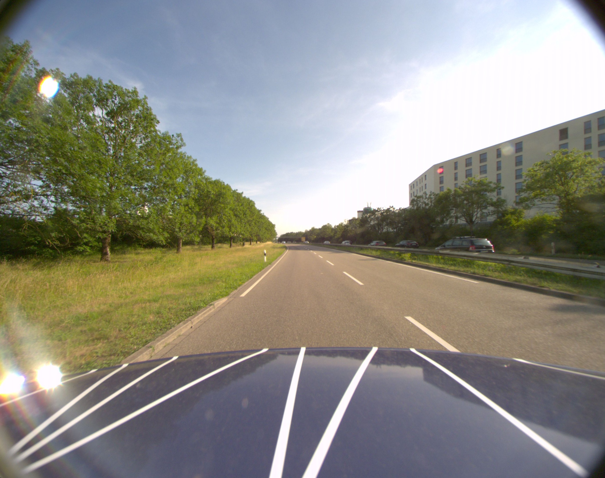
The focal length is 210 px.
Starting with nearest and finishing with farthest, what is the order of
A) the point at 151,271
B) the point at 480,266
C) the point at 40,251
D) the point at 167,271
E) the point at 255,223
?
the point at 480,266
the point at 151,271
the point at 167,271
the point at 40,251
the point at 255,223

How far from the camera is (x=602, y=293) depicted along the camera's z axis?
5.37 meters

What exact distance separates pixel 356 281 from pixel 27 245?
2537cm

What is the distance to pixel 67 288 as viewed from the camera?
6.92 metres

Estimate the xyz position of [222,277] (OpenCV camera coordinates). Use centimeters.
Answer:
(-354, 158, 924)

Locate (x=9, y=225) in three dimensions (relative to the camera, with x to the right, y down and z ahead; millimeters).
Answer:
(-19536, -1062, 14120)

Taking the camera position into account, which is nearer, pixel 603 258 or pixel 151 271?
pixel 151 271

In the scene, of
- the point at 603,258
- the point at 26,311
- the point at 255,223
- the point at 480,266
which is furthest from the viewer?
the point at 255,223

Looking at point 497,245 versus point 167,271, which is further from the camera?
point 497,245

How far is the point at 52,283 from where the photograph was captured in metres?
7.43

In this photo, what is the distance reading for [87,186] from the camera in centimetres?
908

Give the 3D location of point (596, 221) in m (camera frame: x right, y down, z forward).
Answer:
(21.45, -1.45, 15.57)

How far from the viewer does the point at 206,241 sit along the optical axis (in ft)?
192

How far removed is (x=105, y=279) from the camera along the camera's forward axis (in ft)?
27.1

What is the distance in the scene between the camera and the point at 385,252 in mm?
20412

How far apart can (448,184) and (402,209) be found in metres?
21.1

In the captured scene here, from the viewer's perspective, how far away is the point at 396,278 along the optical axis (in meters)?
8.80

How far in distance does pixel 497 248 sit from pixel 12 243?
3385 centimetres

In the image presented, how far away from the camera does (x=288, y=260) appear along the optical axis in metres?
18.9

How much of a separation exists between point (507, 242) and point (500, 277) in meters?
22.2

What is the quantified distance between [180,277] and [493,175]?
217 feet

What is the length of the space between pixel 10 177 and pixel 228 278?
8964mm

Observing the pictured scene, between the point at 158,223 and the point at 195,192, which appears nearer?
the point at 158,223
